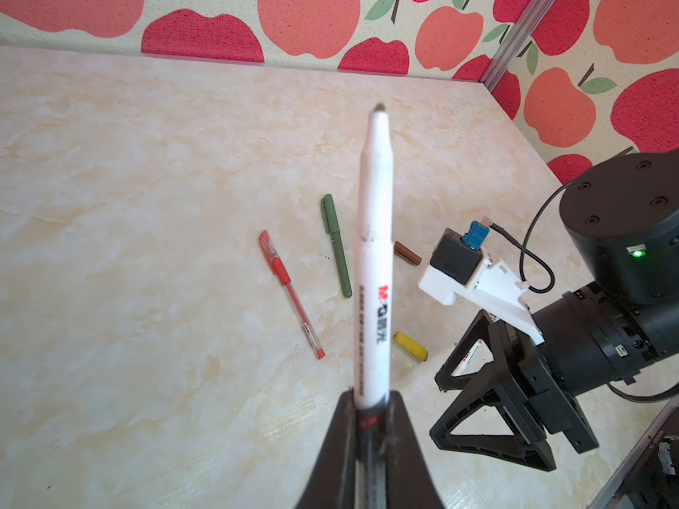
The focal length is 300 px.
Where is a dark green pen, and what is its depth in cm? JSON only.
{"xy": [339, 254], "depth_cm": 37.6}
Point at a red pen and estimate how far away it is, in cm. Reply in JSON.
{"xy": [291, 293], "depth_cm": 33.4}
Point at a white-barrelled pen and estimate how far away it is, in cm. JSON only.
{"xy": [374, 258], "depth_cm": 7.5}
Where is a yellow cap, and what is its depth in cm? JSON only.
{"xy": [410, 346], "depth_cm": 35.0}
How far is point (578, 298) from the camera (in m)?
0.203
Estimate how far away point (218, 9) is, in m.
0.471
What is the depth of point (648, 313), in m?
0.172
